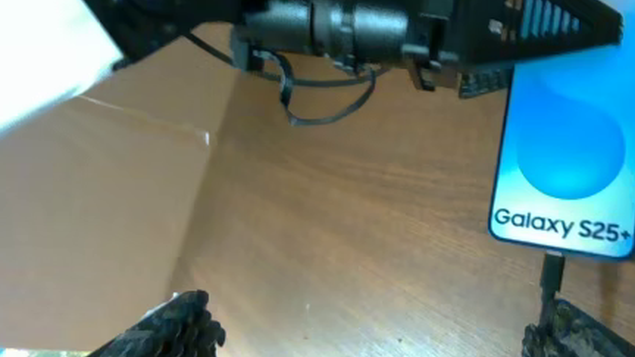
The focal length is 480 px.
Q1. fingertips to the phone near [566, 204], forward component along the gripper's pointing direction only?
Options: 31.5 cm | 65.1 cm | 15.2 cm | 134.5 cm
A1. 15.2 cm

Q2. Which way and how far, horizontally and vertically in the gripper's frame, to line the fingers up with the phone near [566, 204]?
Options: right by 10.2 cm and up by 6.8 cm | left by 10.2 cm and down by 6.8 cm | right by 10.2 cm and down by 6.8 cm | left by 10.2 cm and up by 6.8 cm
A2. right by 10.2 cm and down by 6.8 cm

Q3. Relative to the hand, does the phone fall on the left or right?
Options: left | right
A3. right

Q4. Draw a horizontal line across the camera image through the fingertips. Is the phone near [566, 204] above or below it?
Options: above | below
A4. above

